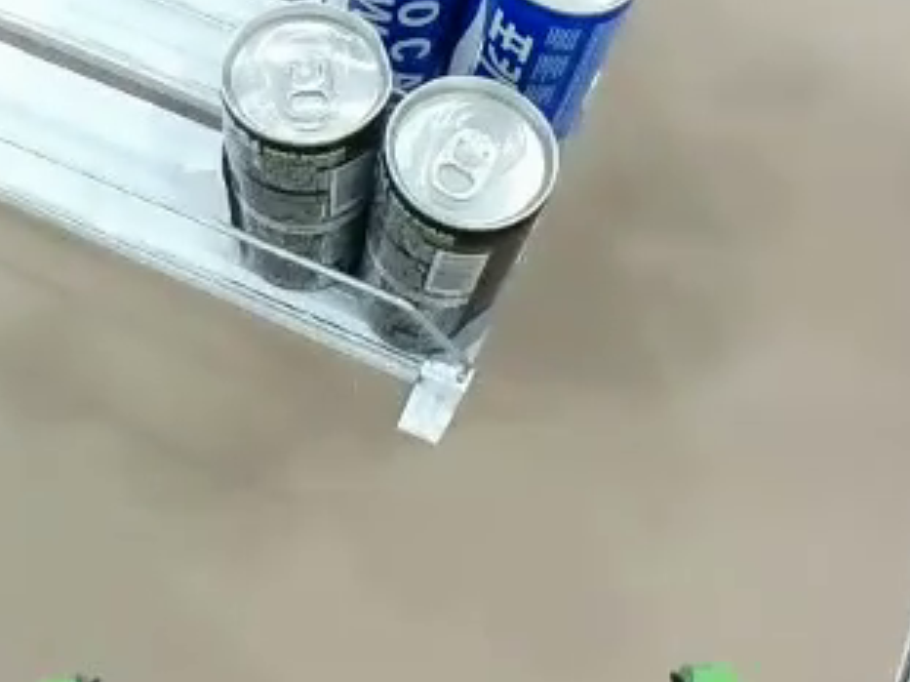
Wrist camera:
<question>What does the dark can near column 466, row 153 measure across?</question>
<answer>roughly 0.047 metres</answer>
<question>What is the distance between the camera and the dark can near column 466, row 153?</question>
<answer>roughly 0.305 metres</answer>
